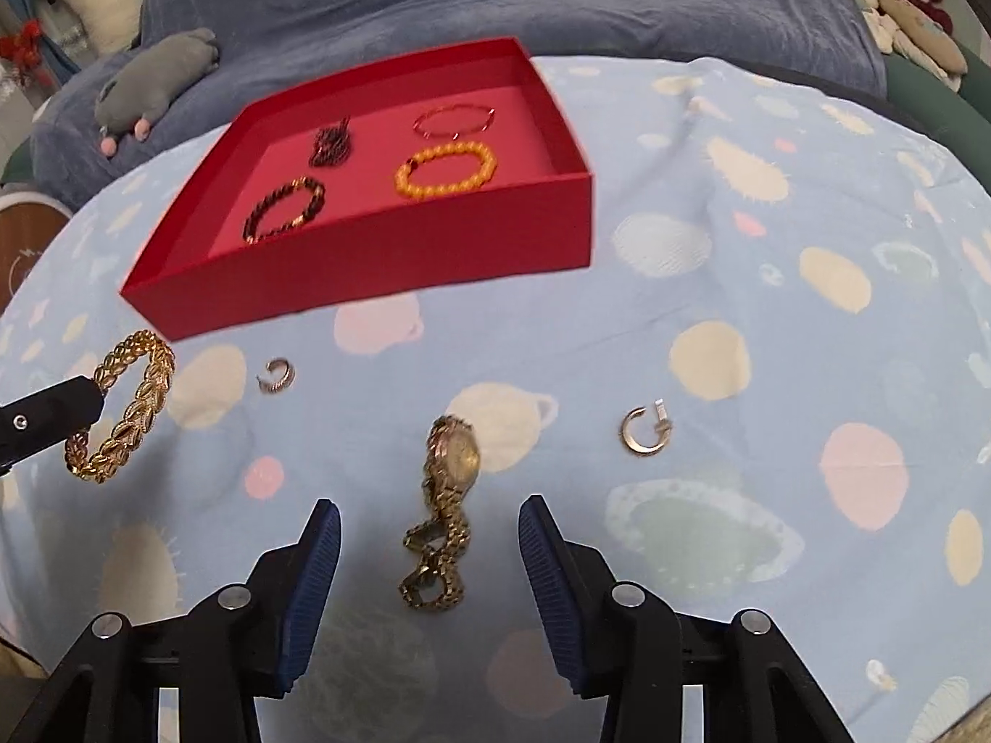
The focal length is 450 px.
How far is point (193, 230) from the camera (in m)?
0.260
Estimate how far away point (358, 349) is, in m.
0.196
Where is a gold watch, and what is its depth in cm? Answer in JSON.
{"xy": [445, 515], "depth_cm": 14.4}
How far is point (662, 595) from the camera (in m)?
0.116
